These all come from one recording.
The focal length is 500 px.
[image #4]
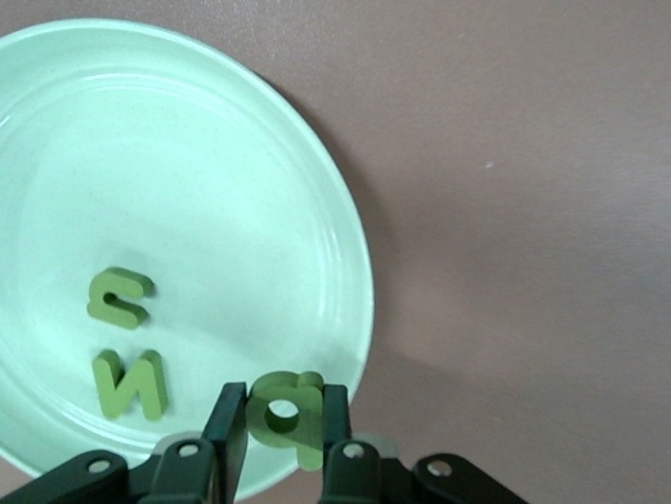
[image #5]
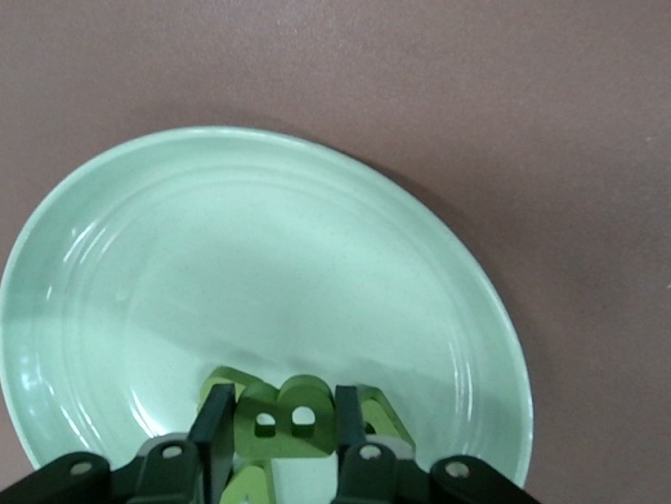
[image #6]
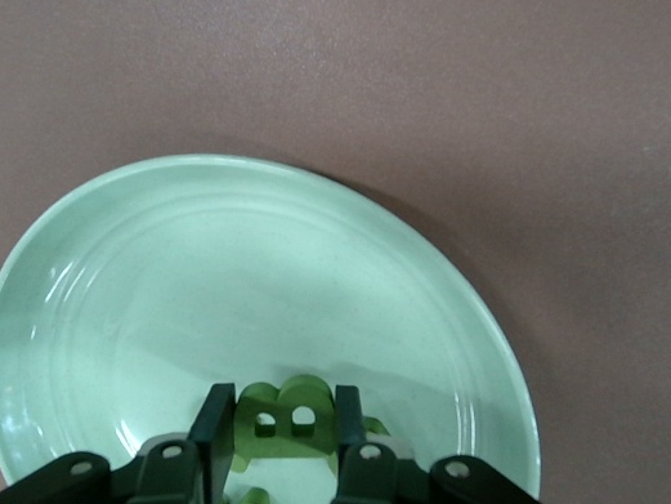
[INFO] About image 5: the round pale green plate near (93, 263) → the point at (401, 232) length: 0.12m
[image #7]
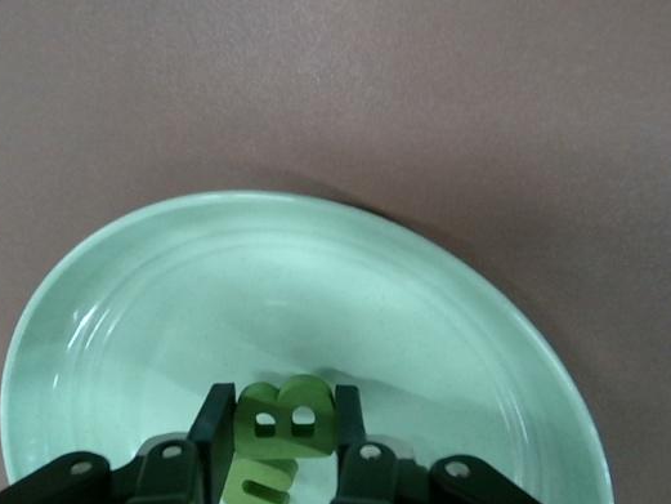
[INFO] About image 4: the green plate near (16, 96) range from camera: 0.19m
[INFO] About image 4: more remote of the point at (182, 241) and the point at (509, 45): the point at (182, 241)
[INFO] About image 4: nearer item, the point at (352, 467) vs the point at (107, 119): the point at (352, 467)
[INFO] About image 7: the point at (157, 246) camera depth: 0.16m
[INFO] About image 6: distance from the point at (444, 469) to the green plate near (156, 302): 0.12m
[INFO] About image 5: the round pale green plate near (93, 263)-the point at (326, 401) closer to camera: the point at (326, 401)
